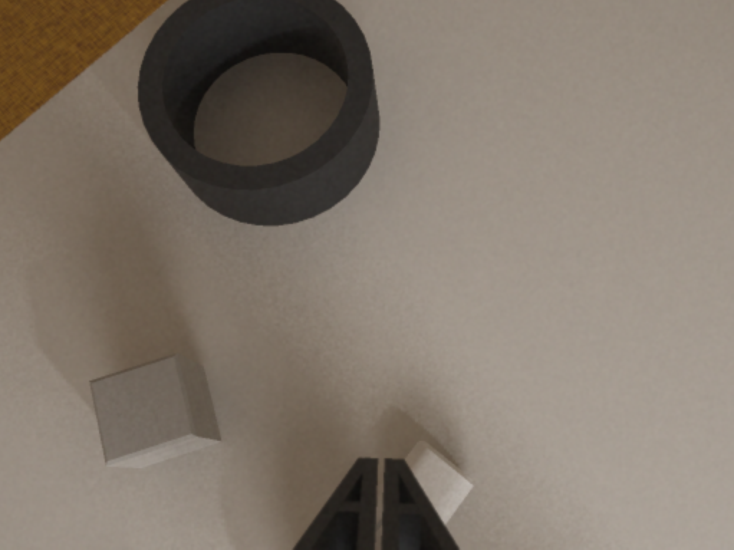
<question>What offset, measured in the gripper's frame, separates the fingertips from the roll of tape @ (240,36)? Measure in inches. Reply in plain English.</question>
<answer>To touch the roll of tape, the robot must shift its gripper 2.7 inches to the left, 2.2 inches up and 10.6 inches forward.</answer>
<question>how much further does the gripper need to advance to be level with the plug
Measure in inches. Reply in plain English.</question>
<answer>Moving straight along its axis, the tool tip reaches the level of the plug after 6.6 inches.</answer>
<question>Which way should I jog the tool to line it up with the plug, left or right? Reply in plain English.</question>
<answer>For alignment with the plug, the direction of travel is right.</answer>
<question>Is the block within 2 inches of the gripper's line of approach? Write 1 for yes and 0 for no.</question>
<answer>0</answer>
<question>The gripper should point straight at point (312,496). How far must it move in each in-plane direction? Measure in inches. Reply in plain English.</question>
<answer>Depth aside, aligning with point (312,496) needs a move of 1.2 inches to the left and 4.7 inches down.</answer>
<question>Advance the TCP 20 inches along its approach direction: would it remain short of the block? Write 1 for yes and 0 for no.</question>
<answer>0</answer>
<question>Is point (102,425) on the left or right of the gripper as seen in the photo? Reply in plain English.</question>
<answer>To center on point (102,425), the arm must translate left.</answer>
